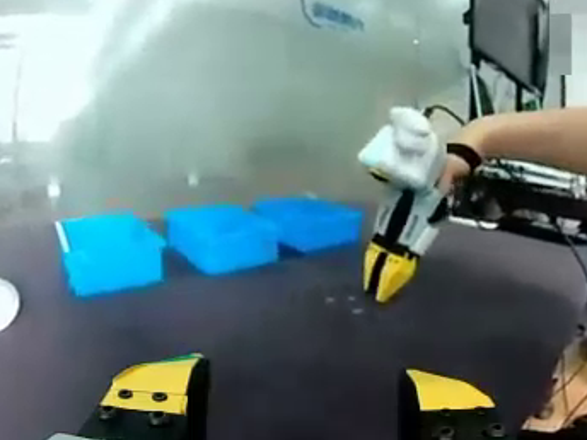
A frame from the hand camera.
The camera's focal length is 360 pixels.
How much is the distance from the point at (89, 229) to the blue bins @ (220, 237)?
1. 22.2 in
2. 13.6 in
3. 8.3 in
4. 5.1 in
3
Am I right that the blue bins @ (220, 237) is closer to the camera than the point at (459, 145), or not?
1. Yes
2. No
2
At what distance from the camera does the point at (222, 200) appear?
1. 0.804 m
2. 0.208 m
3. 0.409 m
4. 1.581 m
1
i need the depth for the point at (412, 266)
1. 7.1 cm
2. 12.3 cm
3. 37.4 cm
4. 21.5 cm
3
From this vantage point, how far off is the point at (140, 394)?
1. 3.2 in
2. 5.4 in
1
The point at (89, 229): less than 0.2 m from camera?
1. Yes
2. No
2
